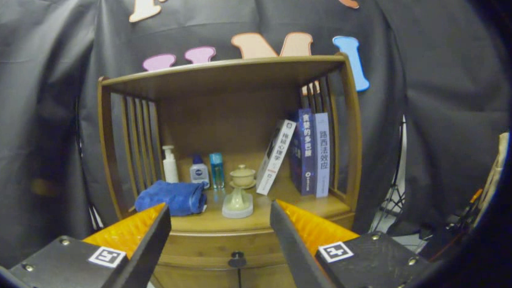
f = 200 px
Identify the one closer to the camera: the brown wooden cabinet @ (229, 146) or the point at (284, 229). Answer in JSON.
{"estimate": "point at (284, 229)"}

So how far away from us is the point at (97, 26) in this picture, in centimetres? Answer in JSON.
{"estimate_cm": 54.9}

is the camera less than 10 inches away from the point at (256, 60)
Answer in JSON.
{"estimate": false}

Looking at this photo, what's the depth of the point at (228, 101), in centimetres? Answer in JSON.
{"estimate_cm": 68.4}

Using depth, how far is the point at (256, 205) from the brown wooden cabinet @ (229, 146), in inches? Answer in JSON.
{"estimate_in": 11.3}

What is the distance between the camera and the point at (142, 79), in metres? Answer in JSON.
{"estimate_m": 0.335}

